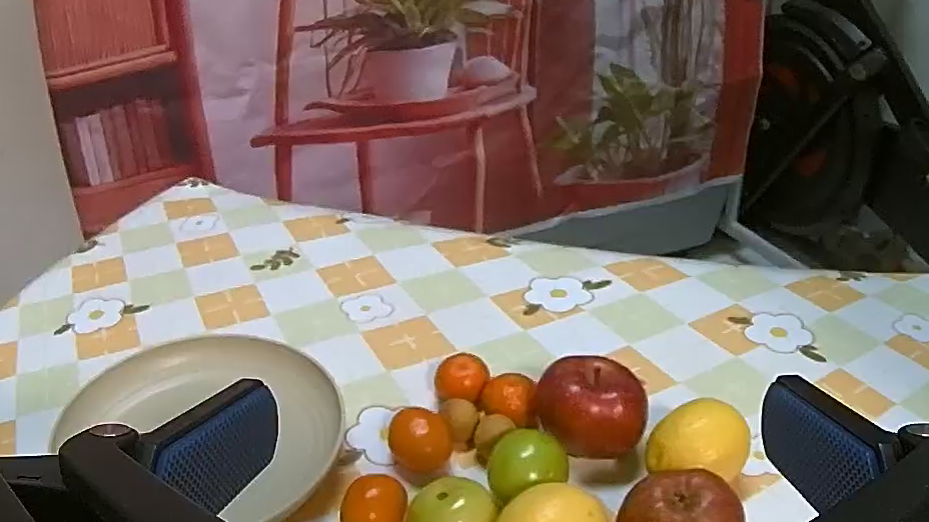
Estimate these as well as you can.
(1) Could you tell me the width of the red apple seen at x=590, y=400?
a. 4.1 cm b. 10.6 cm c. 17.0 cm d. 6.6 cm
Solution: d
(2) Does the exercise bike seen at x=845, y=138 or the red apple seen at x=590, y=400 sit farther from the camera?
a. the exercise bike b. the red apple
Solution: a
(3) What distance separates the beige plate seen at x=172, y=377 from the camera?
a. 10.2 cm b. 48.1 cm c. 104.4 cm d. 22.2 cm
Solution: b
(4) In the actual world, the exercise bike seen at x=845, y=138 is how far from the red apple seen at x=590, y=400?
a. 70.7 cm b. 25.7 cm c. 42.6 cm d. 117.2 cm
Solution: d
